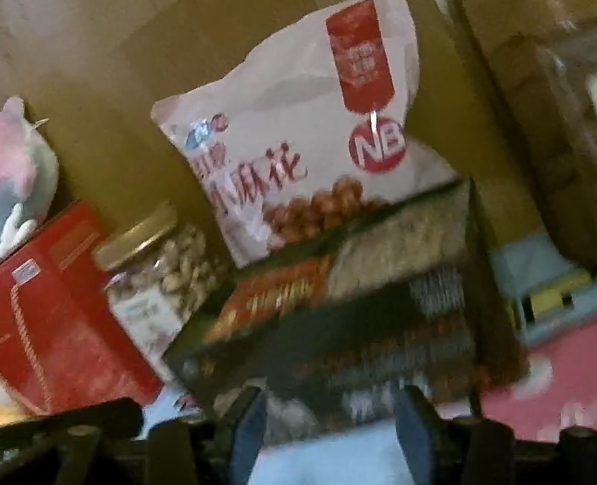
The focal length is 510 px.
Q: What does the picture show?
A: A tilted, blurry view shows a dark box in front of a white snack bag, with a jar of nuts and a red box to the left and gripper fingers at the bottom.
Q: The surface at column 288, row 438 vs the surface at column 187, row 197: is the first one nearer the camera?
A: Yes
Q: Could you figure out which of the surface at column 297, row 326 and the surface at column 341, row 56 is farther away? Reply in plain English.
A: That's the surface at column 341, row 56.
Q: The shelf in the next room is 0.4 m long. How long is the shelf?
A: The shelf is 0.4 m long.
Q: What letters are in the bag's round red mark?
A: The round red mark has the letters NB in white.
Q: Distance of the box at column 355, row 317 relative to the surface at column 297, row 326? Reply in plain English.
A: Approximately 1.2 inches.
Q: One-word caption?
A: Snacks
